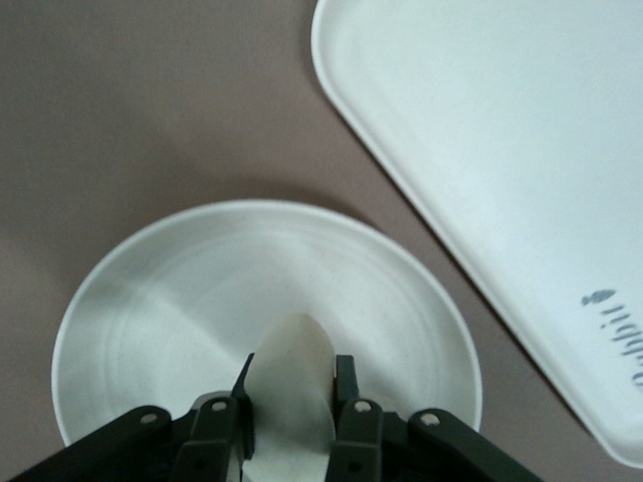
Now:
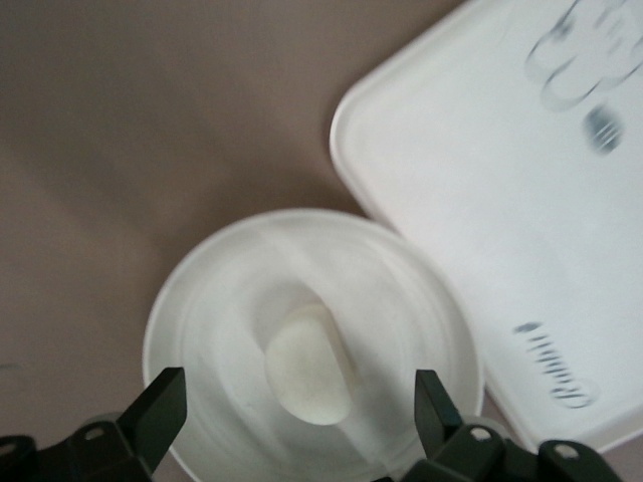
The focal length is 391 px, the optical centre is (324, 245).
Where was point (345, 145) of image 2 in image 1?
[333, 61]
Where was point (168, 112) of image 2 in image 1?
[79, 38]
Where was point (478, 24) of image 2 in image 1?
out of view
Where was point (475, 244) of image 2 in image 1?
[524, 189]
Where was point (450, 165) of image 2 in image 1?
[484, 78]
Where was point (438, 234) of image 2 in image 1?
[472, 179]
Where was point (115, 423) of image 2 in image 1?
on the gripper
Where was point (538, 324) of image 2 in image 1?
[612, 291]
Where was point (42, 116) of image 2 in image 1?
out of view
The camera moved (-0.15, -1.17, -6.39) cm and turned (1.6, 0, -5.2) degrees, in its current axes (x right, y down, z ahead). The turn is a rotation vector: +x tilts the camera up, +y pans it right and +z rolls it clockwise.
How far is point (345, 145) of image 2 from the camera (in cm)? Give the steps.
Same point in image 1: (333, 61)
Lens distortion: small
With the camera's turn undone = (333, 61) rotated by (-1.6, 0, 5.2) degrees = (349, 76)
Parallax in y = 76 - 145 = -69 px
Pixels from centre = 76 - 245 = -169 px
Depth = (focal length * move down - pixels from centre * move ahead) / parallax = (391 * (-1.17) - (-169) * (-6.39)) / (-69) = (-457.47 - 1079.91) / (-69) = -1537.38 / (-69) = 22.3 cm
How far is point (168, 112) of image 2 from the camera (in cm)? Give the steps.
Same point in image 1: (79, 38)
Lens distortion: small
With the camera's turn undone = (79, 38) rotated by (-1.6, 0, 5.2) degrees = (102, 31)
Parallax in y = 31 - 112 = -81 px
Pixels from centre = 31 - 245 = -214 px
Depth = (focal length * move down - pixels from centre * move ahead) / parallax = (391 * (-1.17) - (-214) * (-6.39)) / (-81) = (-457.47 - 1367.46) / (-81) = -1824.93 / (-81) = 22.5 cm
